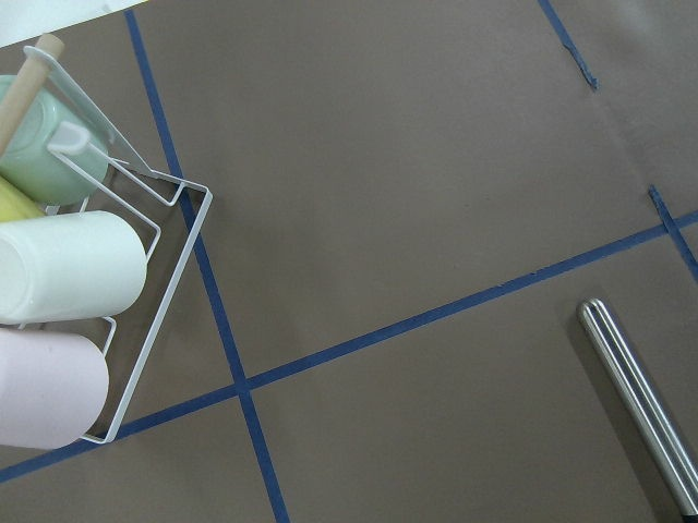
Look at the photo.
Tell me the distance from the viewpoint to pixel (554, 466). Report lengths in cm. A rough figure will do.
40
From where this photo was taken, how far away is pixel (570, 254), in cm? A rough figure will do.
45
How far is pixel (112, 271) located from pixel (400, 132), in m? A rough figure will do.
0.28
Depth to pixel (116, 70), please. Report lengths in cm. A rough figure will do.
50
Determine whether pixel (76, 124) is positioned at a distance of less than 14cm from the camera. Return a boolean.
False
